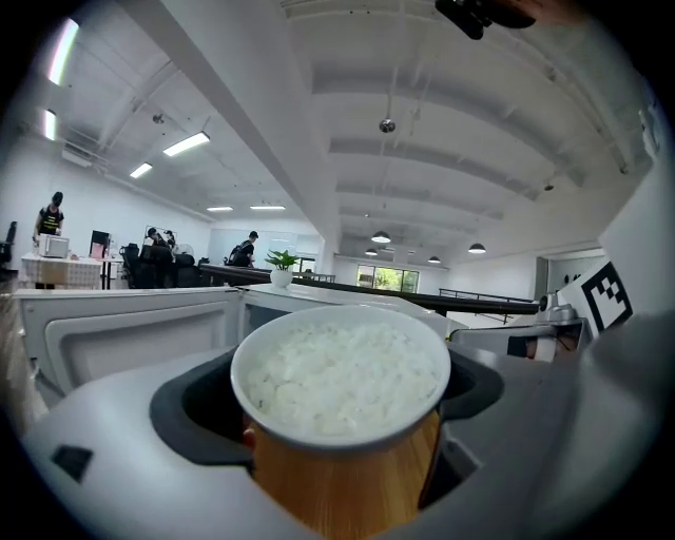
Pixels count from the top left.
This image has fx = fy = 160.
<question>Estimate the real-world distance between pixel <282, 162> and pixel <325, 127>.
(A) 3.68 meters (B) 16.44 meters (C) 1.74 meters (D) 7.78 meters</question>
<answer>C</answer>
<question>Estimate the real-world distance between pixel <442, 170> and pixel <244, 172>.
(A) 1.20 meters (B) 9.52 meters (C) 4.78 meters (D) 2.40 meters</question>
<answer>C</answer>
<question>Estimate the real-world distance between pixel <410, 268> and pixel <357, 275>.
(A) 0.78 meters (B) 1.30 meters (C) 0.46 meters (D) 2.18 meters</question>
<answer>D</answer>
<question>how far away is pixel <282, 162> from the camera in this shot
(A) 0.76 meters (B) 3.17 meters (C) 1.55 meters</question>
<answer>C</answer>
<question>Depth reading at pixel <357, 275>?
(A) 12.86 meters (B) 3.03 meters (C) 26.51 meters (D) 6.24 meters</question>
<answer>D</answer>
